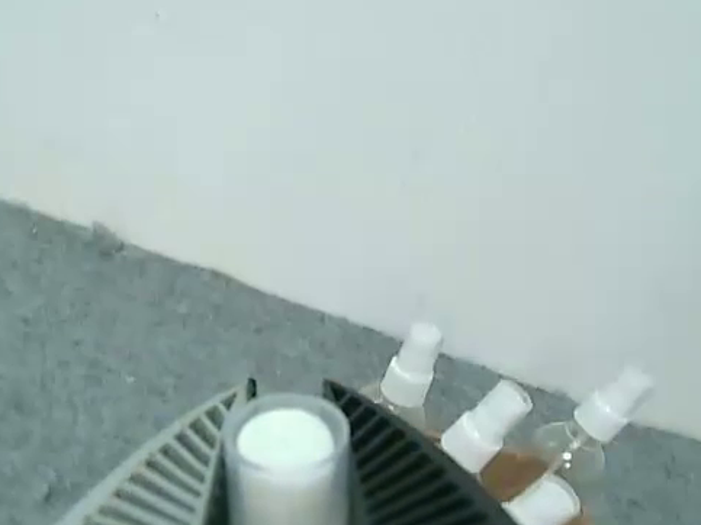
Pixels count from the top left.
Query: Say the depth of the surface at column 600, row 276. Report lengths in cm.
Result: 46.5 centimeters, roughly.
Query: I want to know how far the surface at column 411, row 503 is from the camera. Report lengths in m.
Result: It's 0.094 meters away.
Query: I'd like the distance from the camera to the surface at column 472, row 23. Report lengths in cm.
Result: It's roughly 40.1 centimeters from the lens.
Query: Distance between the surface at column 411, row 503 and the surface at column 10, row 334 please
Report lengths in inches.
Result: About 14.2 inches, straight-line.
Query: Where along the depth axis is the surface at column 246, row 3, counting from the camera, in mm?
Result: Maybe 415 millimeters.
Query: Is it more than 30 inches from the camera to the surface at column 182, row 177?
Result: no
